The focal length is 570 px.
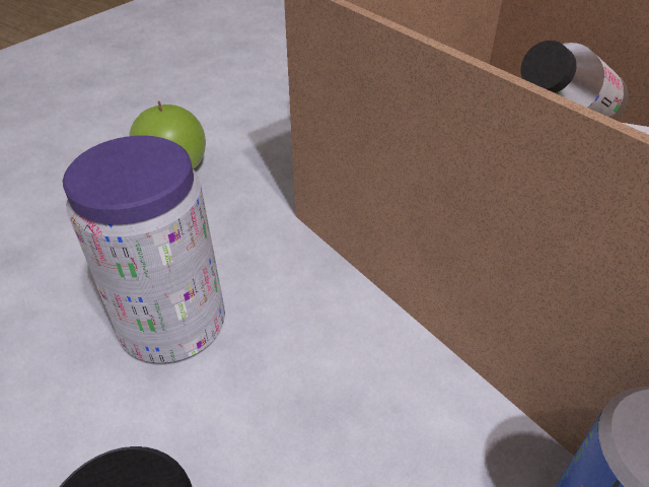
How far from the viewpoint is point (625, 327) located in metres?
0.294

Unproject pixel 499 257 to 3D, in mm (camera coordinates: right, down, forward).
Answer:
(107, 8, 346)

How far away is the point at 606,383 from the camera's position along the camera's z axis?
32.0 centimetres

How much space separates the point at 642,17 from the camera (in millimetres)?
462

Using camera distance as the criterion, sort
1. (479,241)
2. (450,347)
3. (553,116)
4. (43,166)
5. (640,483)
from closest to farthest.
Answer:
(640,483), (553,116), (479,241), (450,347), (43,166)

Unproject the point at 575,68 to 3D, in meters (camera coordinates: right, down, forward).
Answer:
(0.154, -0.108, 0.349)

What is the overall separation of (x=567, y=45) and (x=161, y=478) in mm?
366

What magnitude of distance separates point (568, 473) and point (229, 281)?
297mm

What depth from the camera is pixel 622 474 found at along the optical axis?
0.787 feet

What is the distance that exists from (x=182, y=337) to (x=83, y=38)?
0.654 meters

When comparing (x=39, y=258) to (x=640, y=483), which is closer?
(x=640, y=483)

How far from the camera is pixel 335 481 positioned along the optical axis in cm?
35.9

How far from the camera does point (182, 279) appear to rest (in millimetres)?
373

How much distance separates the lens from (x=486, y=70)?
0.294 meters

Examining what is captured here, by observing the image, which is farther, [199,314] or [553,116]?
[199,314]

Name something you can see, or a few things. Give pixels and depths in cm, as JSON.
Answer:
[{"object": "bottle", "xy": [576, 76], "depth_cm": 35.4}, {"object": "jar", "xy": [147, 245], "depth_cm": 34.2}]

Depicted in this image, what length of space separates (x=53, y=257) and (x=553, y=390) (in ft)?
1.399

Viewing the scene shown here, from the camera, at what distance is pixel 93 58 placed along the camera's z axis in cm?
81.2
